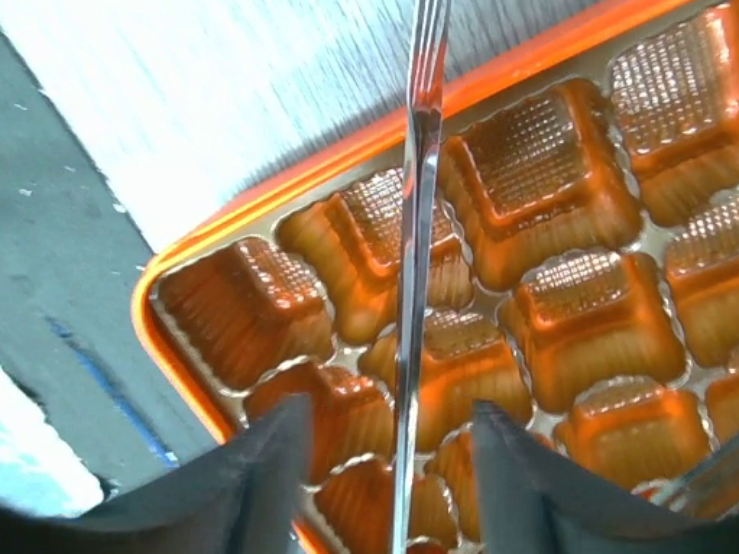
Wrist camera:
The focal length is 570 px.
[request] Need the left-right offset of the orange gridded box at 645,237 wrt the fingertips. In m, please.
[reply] right by 0.060 meters
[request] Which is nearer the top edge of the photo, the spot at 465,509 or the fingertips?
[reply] the fingertips
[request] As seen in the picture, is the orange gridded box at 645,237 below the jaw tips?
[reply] no
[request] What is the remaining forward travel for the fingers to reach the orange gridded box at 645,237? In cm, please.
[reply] approximately 2.0 centimeters
